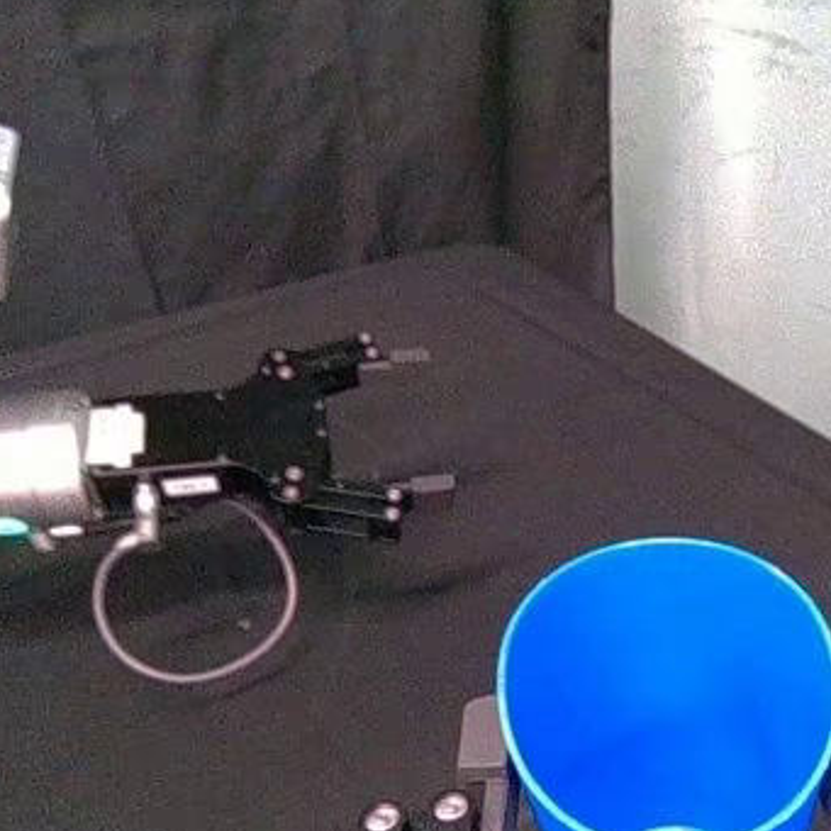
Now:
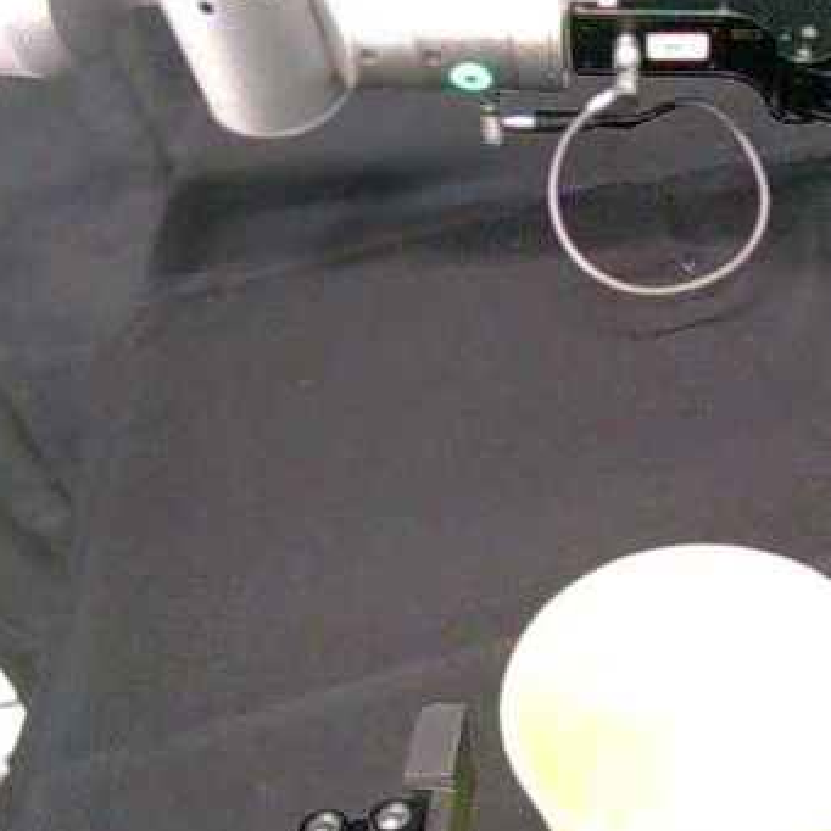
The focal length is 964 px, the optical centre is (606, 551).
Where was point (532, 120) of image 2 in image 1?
[77, 530]
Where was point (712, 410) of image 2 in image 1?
[270, 772]
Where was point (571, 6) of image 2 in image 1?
[89, 468]
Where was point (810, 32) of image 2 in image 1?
[295, 474]
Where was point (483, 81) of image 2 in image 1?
[17, 529]
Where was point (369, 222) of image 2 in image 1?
out of view
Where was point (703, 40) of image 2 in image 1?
[211, 479]
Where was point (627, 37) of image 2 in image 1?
[144, 486]
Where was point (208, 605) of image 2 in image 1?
out of view
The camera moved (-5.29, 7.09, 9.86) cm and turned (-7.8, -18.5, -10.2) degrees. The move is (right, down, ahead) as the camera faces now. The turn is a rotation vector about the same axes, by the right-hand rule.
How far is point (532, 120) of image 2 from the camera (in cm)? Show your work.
Same point in image 1: (77, 530)
Lens distortion: small
Without the rotation = (77, 530) rotated by (7.8, 18.5, 10.2) degrees = (447, 347)
Parallax in y = 347 − 120 = 227 px
Pixels from centre = 347 − 551 = -204 px
Depth = (focal length × move down − pixels from centre × move ahead) / parallax = (964 × 7.09 − (-204) × 9.86) / 227 = (6834.76 − (-2011.44)) / 227 = 8846.2 / 227 = 39.0 cm
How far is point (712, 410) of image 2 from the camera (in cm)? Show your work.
Same point in image 1: (270, 772)
Lens distortion: small
Without the rotation = (270, 772) rotated by (7.8, 18.5, 10.2) degrees = (576, 597)
Parallax in y = 597 − 410 = 187 px
Pixels from centre = 597 − 551 = 46 px
Depth = (focal length × move down − pixels from centre × move ahead) / parallax = (964 × 7.09 − 46 × 9.86) / 187 = (6834.76 − 453.56) / 187 = 6381.2 / 187 = 34.1 cm
